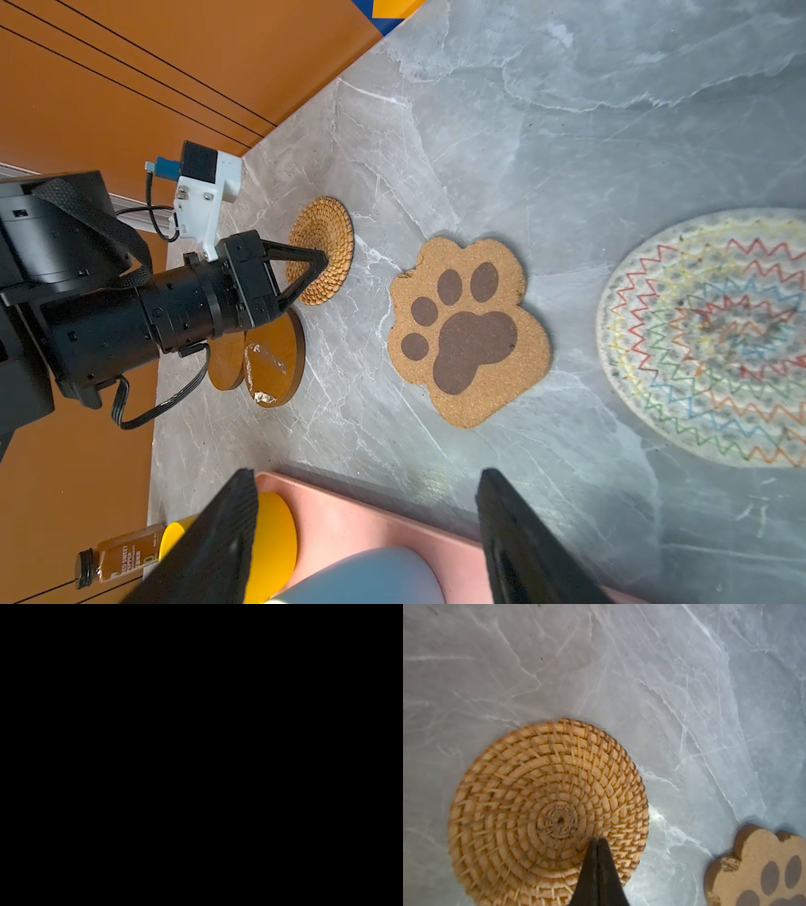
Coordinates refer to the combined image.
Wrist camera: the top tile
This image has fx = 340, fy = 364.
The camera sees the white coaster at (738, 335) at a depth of 16 centimeters.
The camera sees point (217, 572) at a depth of 7 centimeters.
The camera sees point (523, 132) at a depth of 23 centimeters.
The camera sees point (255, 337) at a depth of 39 centimeters.
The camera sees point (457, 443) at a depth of 24 centimeters.
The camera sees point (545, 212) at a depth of 22 centimeters.
